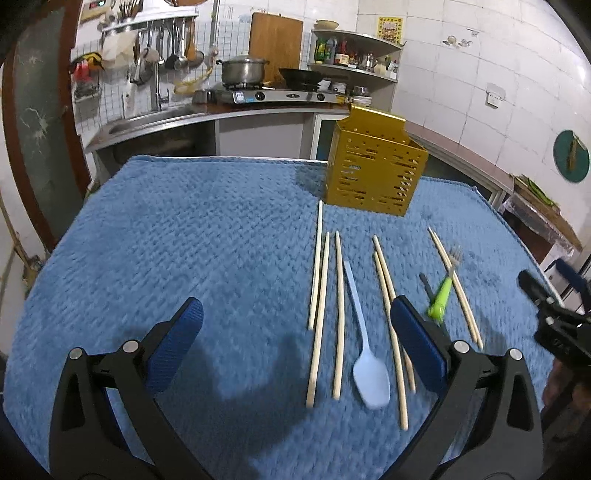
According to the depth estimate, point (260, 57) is 124.1 centimeters from the camera.
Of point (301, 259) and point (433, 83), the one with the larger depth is point (433, 83).
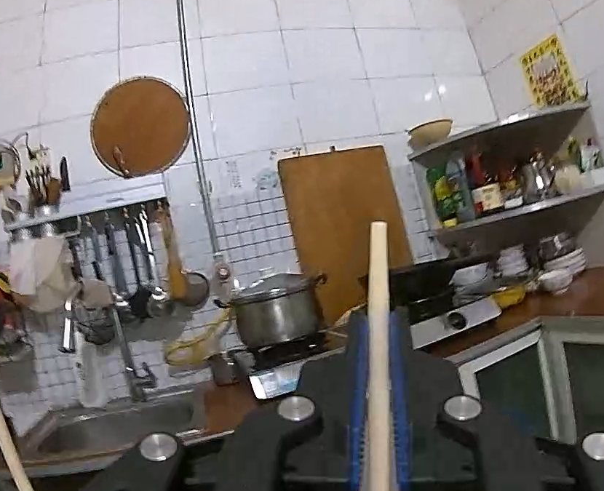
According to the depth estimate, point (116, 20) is 150.7 centimeters from the camera.
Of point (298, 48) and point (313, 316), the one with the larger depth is point (298, 48).
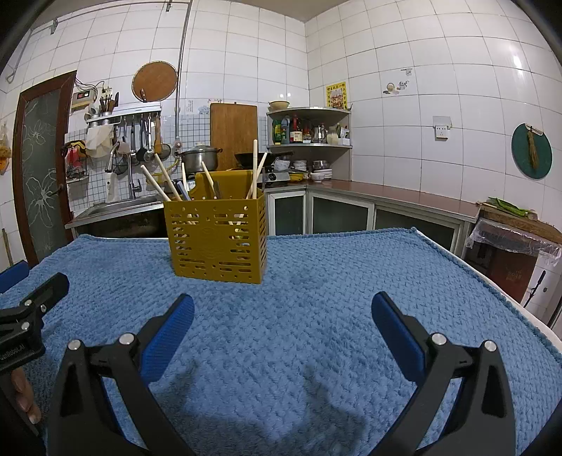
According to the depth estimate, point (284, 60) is 171.6 centimeters from the camera.
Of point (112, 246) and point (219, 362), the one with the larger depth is point (112, 246).
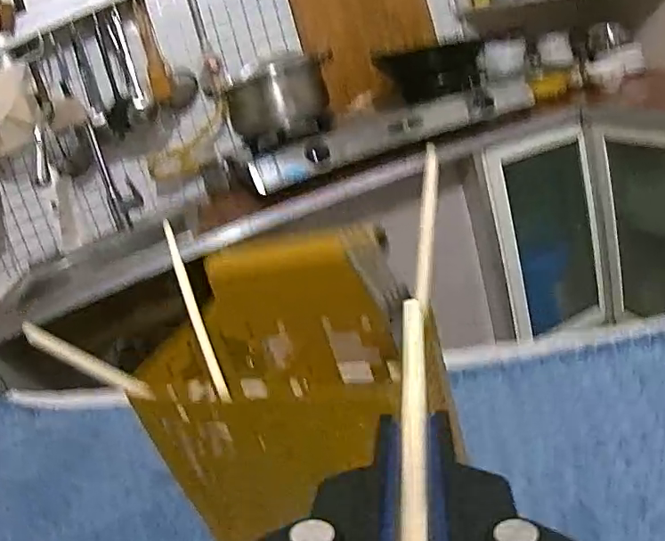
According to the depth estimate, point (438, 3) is 163.8 centimeters from the camera.
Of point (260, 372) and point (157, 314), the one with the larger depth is point (157, 314).
